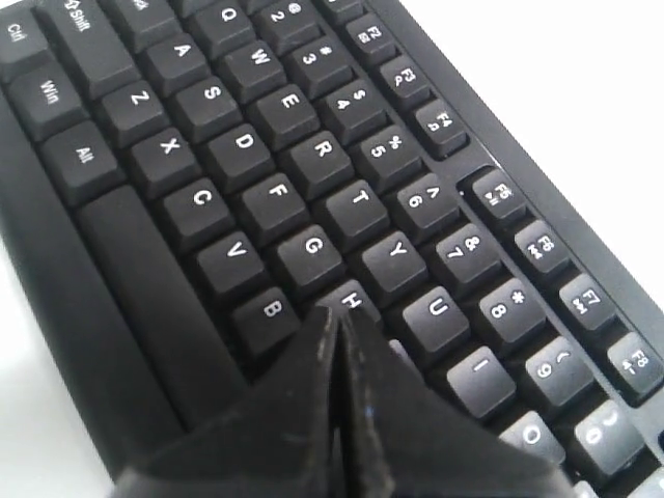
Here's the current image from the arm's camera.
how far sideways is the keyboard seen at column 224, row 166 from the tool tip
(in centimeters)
3.2 centimeters to the left
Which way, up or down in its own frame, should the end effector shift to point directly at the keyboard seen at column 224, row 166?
up
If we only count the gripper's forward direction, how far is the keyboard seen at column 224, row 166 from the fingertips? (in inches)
1.7 inches
